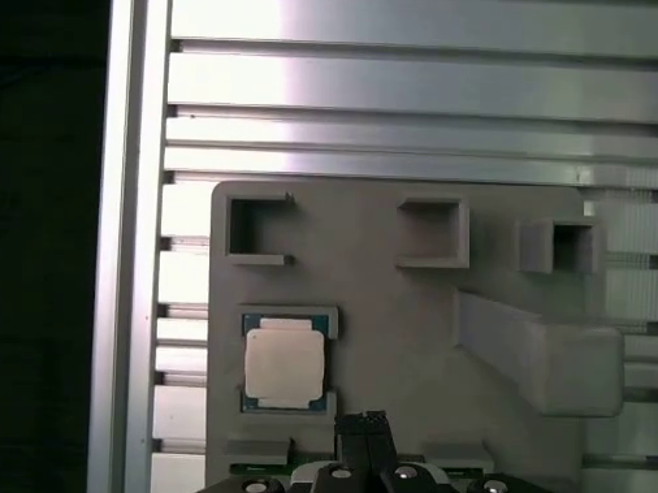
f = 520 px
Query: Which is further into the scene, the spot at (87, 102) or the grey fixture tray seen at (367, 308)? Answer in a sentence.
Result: That would be the spot at (87, 102).
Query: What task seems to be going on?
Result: Handling computer parts
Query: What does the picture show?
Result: A grey fixture holding a computer processor sits on a ribbed metal surface, with a dark gripper at the bottom edge.
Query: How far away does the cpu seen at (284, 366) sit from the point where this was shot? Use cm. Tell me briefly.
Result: 28.5 centimetres, roughly.
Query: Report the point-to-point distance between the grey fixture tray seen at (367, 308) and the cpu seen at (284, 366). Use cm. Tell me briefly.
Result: Roughly 5.7 centimetres.
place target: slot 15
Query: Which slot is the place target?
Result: The place target is slot 15.
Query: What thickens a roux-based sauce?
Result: Flour cooked in fat
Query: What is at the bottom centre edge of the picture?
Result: A black gripper
